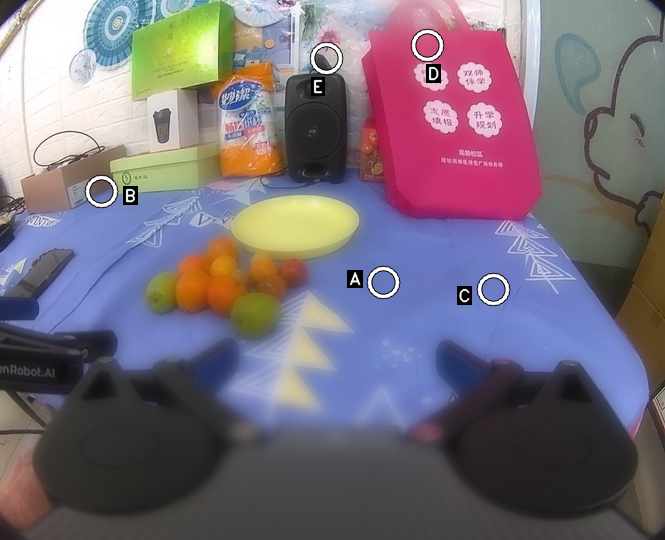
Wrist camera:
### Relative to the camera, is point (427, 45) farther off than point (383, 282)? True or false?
true

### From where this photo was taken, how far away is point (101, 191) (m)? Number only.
0.712

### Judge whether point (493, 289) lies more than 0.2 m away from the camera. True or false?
true

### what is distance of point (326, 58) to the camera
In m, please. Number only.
0.628

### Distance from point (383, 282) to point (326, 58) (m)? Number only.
0.596

